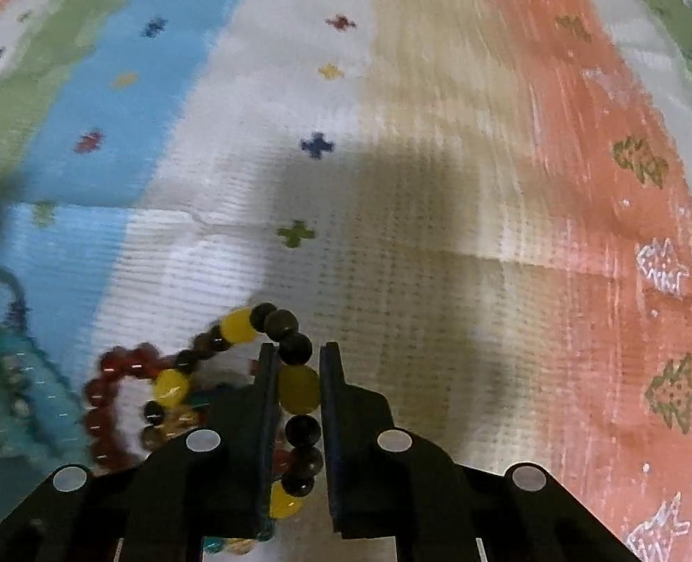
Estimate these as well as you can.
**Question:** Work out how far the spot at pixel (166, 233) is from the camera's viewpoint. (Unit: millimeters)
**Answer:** 186 mm

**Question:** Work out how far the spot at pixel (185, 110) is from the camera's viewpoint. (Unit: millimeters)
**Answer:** 220 mm

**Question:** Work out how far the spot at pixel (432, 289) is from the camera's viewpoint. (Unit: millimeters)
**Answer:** 175 mm

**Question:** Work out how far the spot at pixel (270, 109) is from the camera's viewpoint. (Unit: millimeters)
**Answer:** 218 mm

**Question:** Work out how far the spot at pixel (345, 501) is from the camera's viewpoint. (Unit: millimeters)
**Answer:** 69 mm

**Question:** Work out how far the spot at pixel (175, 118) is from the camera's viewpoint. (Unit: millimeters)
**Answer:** 218 mm

